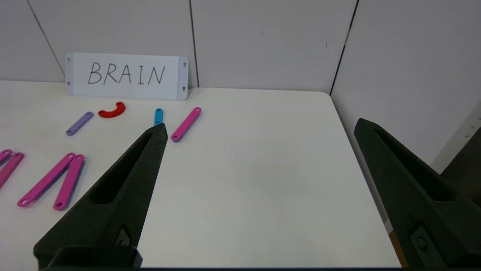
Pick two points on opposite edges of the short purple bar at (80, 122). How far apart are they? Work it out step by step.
Real span: about 8.4 cm
Edge pixels: (67, 135), (92, 112)
Span in the image = sqrt((92 - 67)^2 + (135 - 112)^2) = 34 px
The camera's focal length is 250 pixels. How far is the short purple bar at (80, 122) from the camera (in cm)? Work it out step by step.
Distance = focal length * real span / span in the image = 250 * 8.4 / 34 = 61.8 cm
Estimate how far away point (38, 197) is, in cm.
44.1
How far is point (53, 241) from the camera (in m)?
0.066
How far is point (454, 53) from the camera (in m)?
0.329
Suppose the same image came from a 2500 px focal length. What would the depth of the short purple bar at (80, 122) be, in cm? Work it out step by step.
Distance = focal length * real span / span in the image = 2500 * 8.4 / 34 = 617.6 cm
